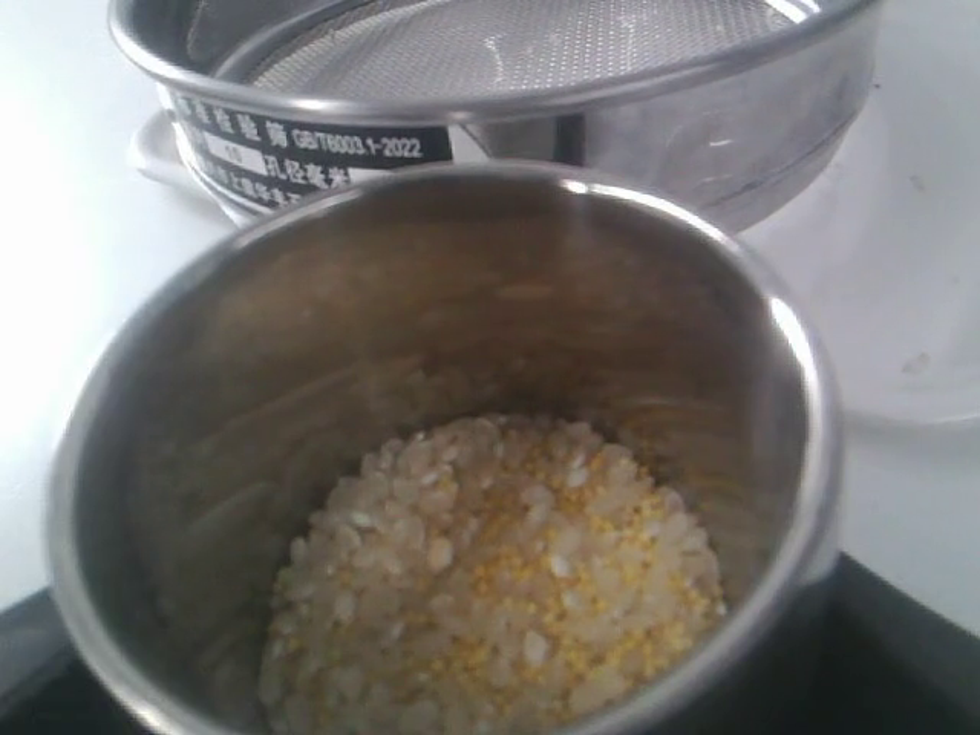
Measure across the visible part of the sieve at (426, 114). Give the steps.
Actual size ≈ 16.2 cm
Edges: (170, 114), (855, 114)
Size in the image = 855 - 170 = 685 px
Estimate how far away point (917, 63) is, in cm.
23.7
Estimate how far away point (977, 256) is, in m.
0.177
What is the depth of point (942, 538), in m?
0.132
